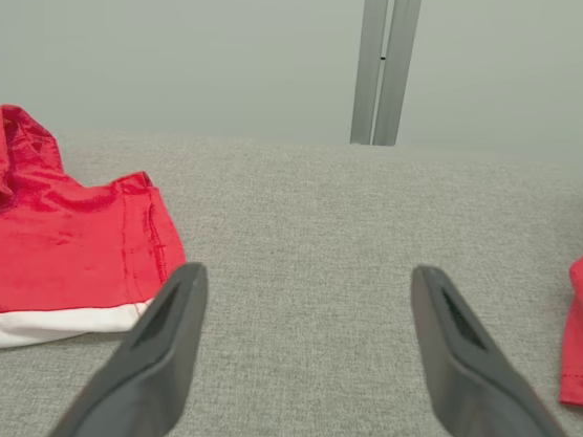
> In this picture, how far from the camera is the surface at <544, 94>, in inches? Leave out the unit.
31.3
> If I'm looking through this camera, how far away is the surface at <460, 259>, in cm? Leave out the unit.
31.2
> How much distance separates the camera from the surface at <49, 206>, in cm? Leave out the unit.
31.8
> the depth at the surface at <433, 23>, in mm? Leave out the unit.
746
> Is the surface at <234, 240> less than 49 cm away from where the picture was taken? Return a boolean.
True
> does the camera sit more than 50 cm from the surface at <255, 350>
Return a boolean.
False
